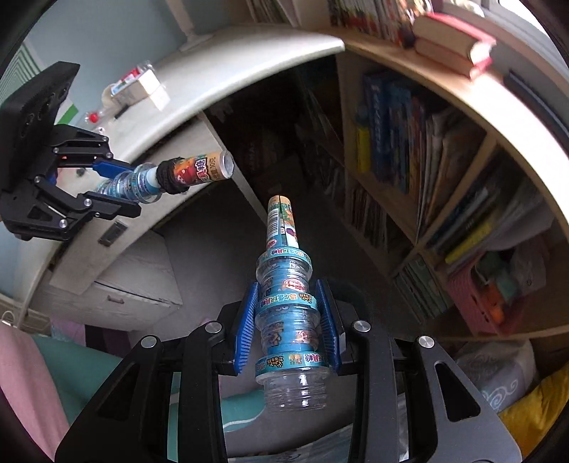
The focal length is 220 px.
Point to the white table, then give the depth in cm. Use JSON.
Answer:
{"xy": [221, 57], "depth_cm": 29.2}

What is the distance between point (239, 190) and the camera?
112.3cm

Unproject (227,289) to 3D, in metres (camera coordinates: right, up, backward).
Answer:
(-0.265, -0.246, -0.917)

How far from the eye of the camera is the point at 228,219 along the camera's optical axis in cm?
106.2

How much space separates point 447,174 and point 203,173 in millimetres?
353

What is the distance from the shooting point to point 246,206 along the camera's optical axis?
106.9 cm

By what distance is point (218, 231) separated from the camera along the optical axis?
1045 millimetres

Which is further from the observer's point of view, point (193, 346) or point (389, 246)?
point (389, 246)

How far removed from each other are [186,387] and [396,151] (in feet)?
1.745

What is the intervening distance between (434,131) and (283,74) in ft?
1.616

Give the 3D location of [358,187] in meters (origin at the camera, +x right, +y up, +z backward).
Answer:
(0.224, 0.143, -0.652)

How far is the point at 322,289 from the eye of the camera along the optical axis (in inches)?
4.45

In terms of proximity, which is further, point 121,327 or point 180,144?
point 121,327

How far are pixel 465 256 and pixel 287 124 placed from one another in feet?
2.185

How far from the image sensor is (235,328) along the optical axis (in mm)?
82

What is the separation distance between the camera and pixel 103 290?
1.659 ft

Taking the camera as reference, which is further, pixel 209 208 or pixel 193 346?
pixel 209 208

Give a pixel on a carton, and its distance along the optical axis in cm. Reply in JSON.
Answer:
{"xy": [141, 87], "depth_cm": 27.8}

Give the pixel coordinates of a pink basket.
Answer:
(477, 296)

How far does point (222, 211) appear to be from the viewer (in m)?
1.091
